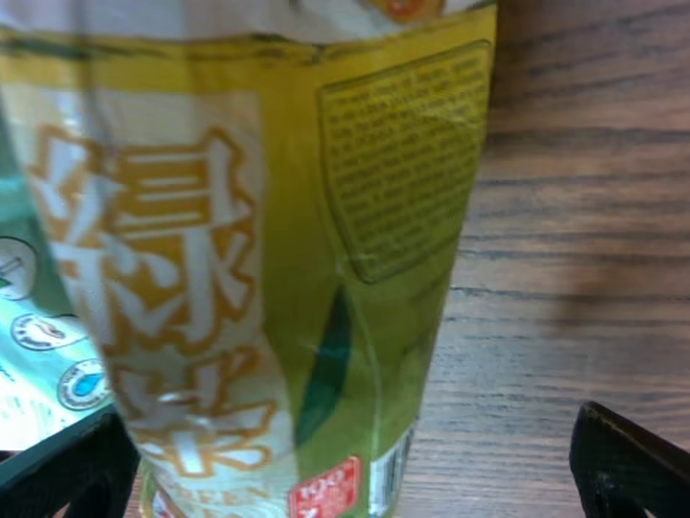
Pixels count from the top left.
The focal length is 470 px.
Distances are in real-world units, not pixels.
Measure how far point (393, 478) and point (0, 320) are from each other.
The direct distance between point (393, 478) and point (0, 320) works out to 78 millimeters.
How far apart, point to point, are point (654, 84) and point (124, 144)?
The distance of point (654, 84) from point (124, 144) is about 84 millimeters.
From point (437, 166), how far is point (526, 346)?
Straight-line distance, point (437, 166) to point (526, 346): 66 millimeters.
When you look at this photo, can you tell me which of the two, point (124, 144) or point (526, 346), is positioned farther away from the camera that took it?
Comparing point (124, 144) with point (526, 346), the object at greater depth is point (526, 346).
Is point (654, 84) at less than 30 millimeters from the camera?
no
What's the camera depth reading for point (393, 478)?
Point (393, 478) sits 86 millimeters from the camera.
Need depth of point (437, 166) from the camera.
The z-distance from the camera to point (437, 166) is 65 millimeters.
